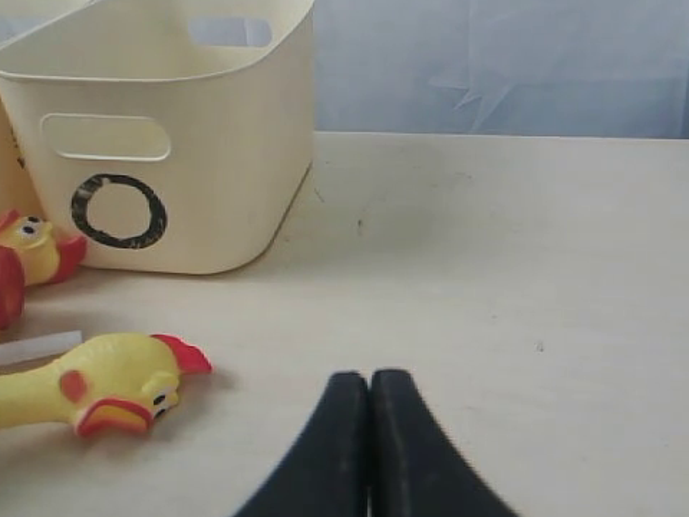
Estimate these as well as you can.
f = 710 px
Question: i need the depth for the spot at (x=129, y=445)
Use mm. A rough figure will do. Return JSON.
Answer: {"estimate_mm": 369}

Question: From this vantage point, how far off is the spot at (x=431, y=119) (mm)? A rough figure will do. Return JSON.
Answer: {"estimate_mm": 806}

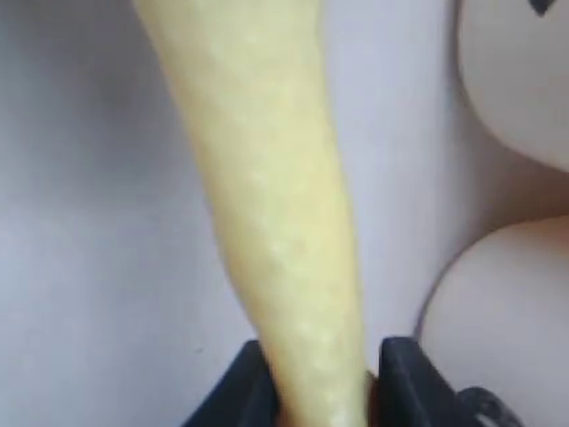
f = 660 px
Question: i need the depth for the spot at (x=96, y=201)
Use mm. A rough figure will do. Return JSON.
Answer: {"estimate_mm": 181}

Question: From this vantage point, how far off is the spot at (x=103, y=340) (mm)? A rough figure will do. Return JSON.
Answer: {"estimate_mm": 194}

